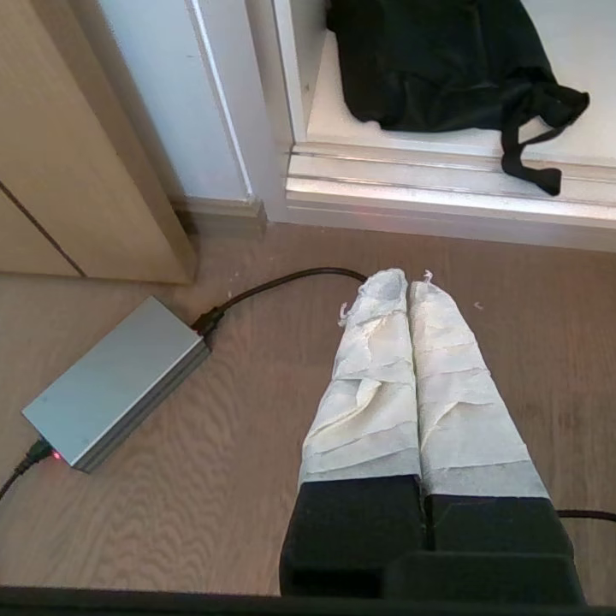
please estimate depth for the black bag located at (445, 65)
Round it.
Roughly 32 in.
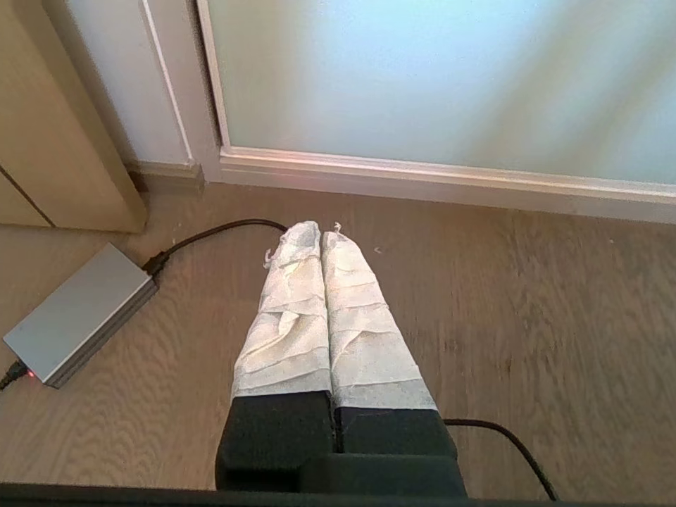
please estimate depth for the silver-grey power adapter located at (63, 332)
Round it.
Roughly 27 in.
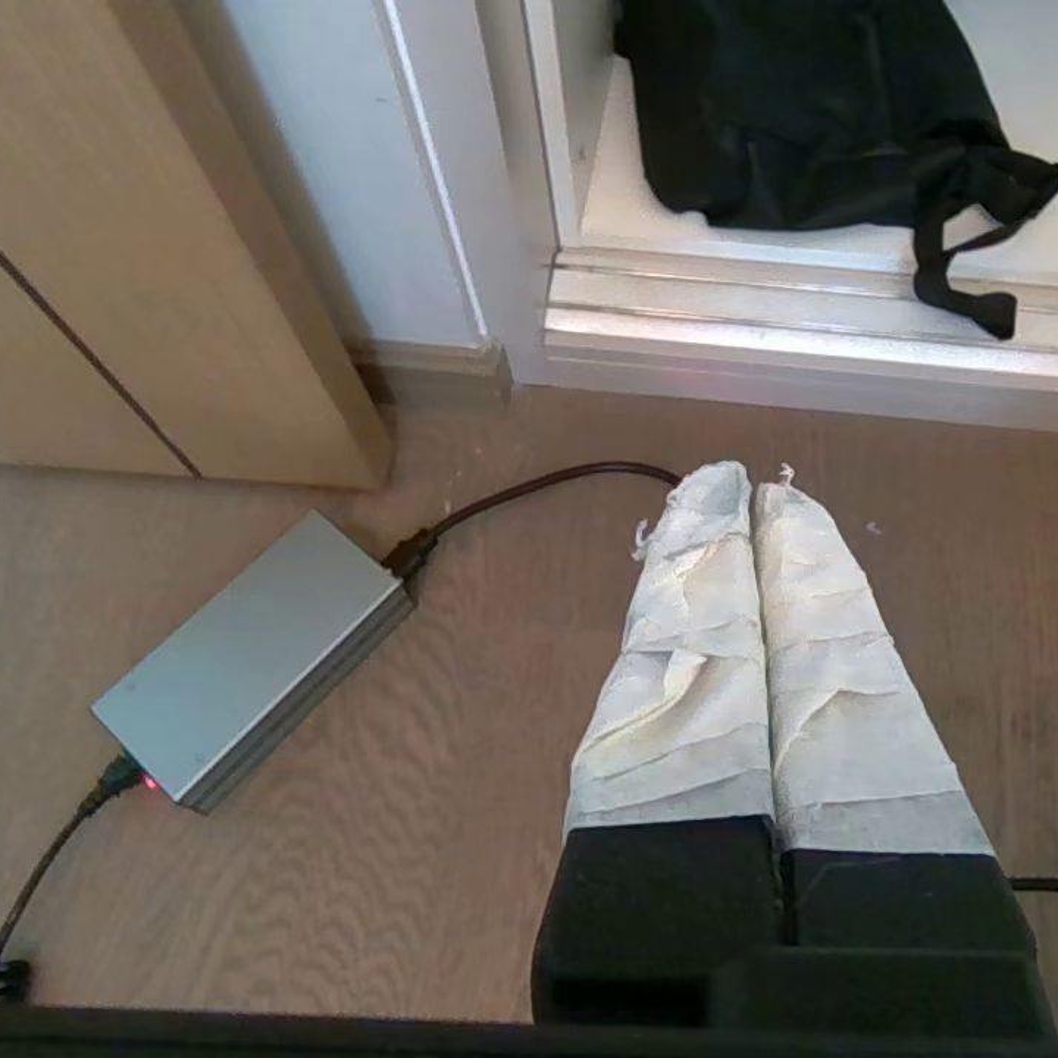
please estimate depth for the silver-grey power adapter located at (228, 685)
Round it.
Roughly 27 in.
